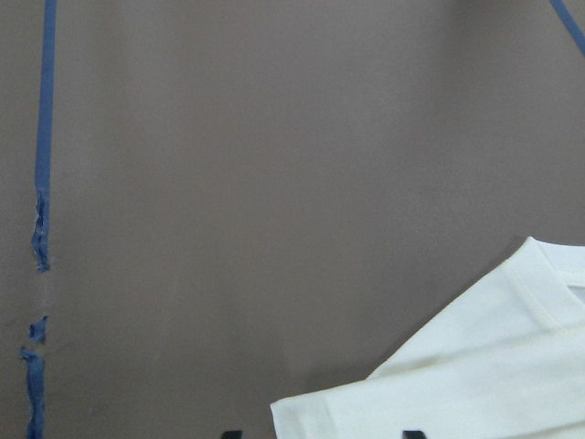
**Which one's further back, the spot at pixel (451, 326) or the spot at pixel (494, 104)? Reply in plain English.**
The spot at pixel (494, 104), it's more distant.

**How far is the spot at pixel (166, 349) from me, looking through this camera? Reply in plain English.**
Close to 234 mm.

**Which is at a greater distance from the camera, the spot at pixel (301, 286) or the spot at pixel (67, 158)? Reply in plain English.**
The spot at pixel (67, 158) is further away.

**Report the depth value at the spot at pixel (90, 144). Reply in plain English.**
Around 289 mm.

**Give me the range from the camera to the spot at pixel (22, 370). Reply in plain English.**
Looks like 230 mm.

**How far is it from the spot at pixel (67, 158) over to the spot at pixel (494, 104)? Reply in plain English.**
They're about 295 mm apart.

**distance from the spot at pixel (166, 349) to the spot at pixel (451, 326)? Reply in plain English.**
Close to 157 mm.

